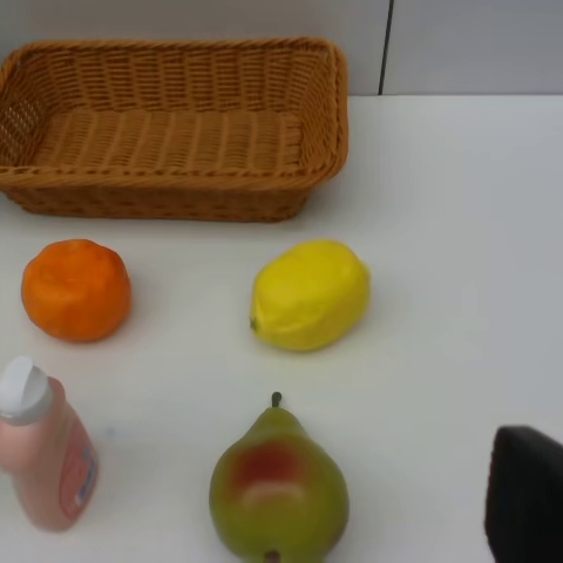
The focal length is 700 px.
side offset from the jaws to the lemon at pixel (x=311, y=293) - 0.071 m right.
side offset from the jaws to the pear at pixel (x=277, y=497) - 0.038 m right.
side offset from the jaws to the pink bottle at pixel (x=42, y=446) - 0.077 m left.
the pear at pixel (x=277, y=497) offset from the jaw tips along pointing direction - 0.177 m.
